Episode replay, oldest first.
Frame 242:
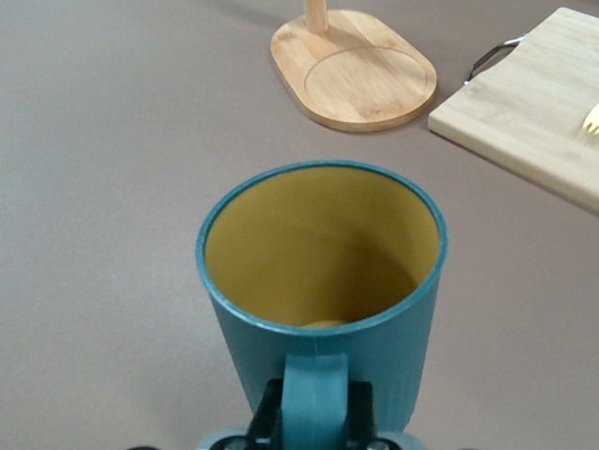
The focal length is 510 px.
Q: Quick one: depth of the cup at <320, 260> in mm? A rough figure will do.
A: around 214 mm
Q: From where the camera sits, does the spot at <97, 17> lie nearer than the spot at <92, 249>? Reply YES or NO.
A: NO
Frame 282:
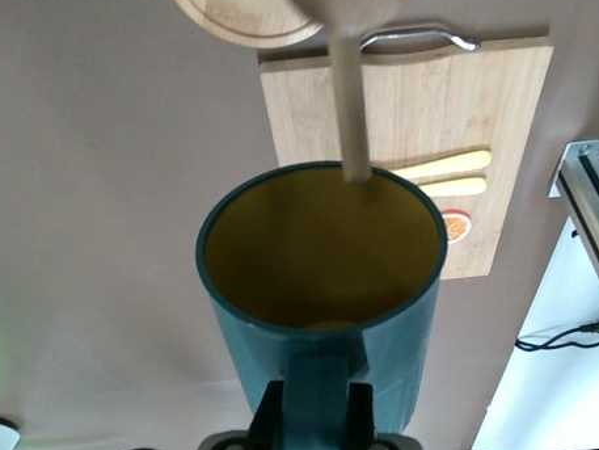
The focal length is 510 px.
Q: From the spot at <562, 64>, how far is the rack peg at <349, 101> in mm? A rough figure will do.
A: around 340 mm
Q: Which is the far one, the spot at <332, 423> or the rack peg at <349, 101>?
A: the rack peg at <349, 101>
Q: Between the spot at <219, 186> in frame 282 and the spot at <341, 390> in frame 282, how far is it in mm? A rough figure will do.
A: around 413 mm
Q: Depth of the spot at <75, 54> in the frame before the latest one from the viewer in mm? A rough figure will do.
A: around 619 mm
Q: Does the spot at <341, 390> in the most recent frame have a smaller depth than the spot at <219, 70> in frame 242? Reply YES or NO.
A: YES
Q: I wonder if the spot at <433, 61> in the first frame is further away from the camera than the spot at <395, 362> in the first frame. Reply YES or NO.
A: YES
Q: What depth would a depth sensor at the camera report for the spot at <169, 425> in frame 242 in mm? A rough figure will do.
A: around 308 mm
